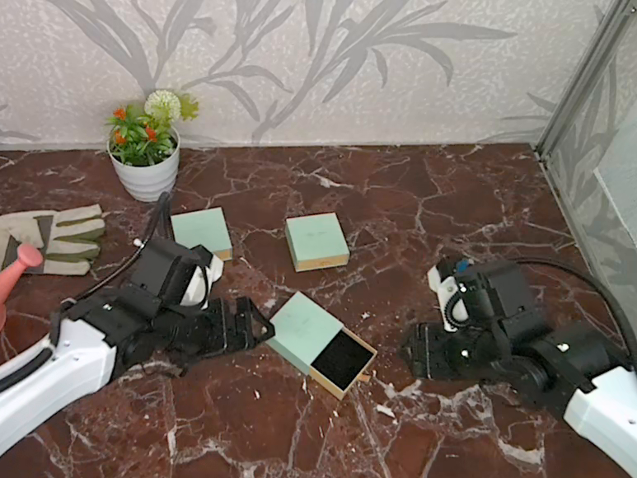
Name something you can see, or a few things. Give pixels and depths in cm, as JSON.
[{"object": "mint jewelry box", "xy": [317, 242], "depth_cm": 105.5}, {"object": "beige gardening gloves", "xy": [67, 240], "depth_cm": 108.4}, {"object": "potted plant white pot", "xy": [156, 181], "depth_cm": 110.0}]
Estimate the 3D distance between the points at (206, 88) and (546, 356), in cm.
79.1
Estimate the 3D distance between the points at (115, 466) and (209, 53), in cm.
70.3
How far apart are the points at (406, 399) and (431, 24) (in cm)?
63.3
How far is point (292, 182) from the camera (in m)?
1.177
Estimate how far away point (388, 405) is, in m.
0.900
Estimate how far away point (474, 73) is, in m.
1.148
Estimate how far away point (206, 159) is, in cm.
122.3
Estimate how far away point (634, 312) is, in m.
1.019
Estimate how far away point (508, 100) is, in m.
1.197
